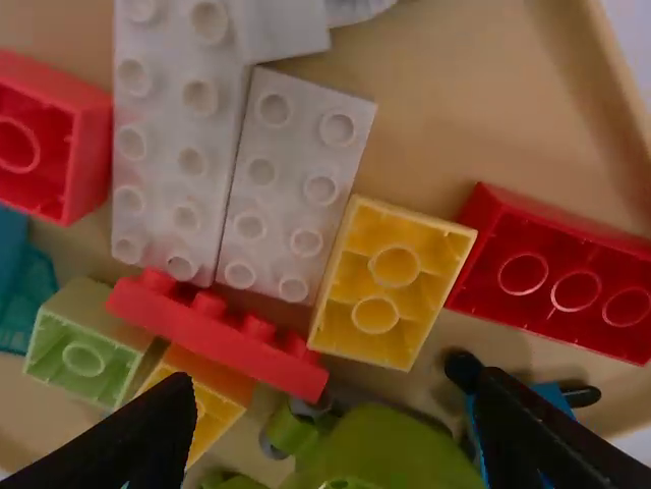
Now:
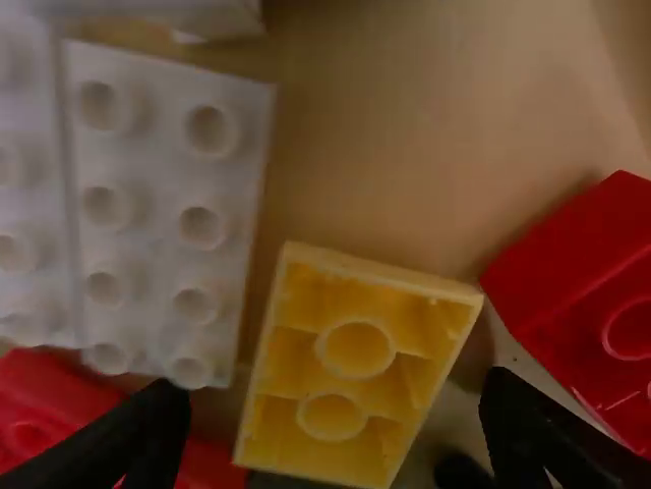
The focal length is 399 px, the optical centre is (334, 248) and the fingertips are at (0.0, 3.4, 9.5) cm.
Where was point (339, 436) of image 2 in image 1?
[378, 330]
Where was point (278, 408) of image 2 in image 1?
[337, 310]
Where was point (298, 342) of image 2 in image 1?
[356, 264]
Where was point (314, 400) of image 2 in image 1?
[364, 303]
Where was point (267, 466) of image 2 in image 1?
[329, 349]
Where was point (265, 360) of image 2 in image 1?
[336, 274]
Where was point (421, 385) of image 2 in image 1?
[434, 295]
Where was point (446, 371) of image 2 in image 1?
[451, 283]
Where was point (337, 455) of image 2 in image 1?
[374, 346]
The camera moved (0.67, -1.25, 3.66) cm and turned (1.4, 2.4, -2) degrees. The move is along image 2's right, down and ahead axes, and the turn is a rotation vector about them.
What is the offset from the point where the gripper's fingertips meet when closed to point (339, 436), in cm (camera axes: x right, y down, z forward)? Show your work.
Same point in image 1: (378, 330)
Lens distortion: small
Without the rotation = (378, 330) rotated by (-1.4, -2.4, 2) degrees = (358, 341)
Shift in y = 341 - 436 = -95 px
Pixels from centre = 341 - 248 = 93 px
Depth = (focal length * move down - pixels from centre * move ahead) / shift = (399 * (-1.25) - 93 * 3.66) / (-95) = (-498.75 - 340.38) / (-95) = -839.13 / (-95) = 8.8 cm
Right of the camera = (x - centre x) * depth / focal length = (339 - 334) * 8.8 / 399 = 0.1 cm
Down from the camera = (y - centre y) * depth / focal length = (436 - 248) * 8.8 / 399 = 4.1 cm
From the fingertips = (right, down, depth) - fingertips = (0.1, 4.1, 8.8) - (0.0, 3.4, 9.5) = (0.1, 0.7, -0.7) cm
Between the fingers? yes
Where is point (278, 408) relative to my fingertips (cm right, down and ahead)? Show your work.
Same point in image 1: (337, 310)
Lens distortion: small
Without the rotation = (337, 310) rotated by (-1.4, -2.4, 2) degrees = (318, 320)
Shift in y = 320 - 408 = -88 px
Pixels from centre = 320 - 248 = 72 px
Depth = (focal length * move down - pixels from centre * move ahead) / shift = (399 * (-1.25) - 72 * 3.66) / (-88) = (-498.75 - 263.52) / (-88) = -762.27 / (-88) = 8.7 cm
Right of the camera = (x - centre x) * depth / focal length = (278 - 334) * 8.7 / 399 = -1.2 cm
Down from the camera = (y - centre y) * depth / focal length = (408 - 248) * 8.7 / 399 = 3.5 cm
From the fingertips = (right, down, depth) - fingertips = (-1.2, 3.5, 8.7) - (0.0, 3.4, 9.5) = (-1.2, 0.1, -0.8) cm
Between the fingers? yes
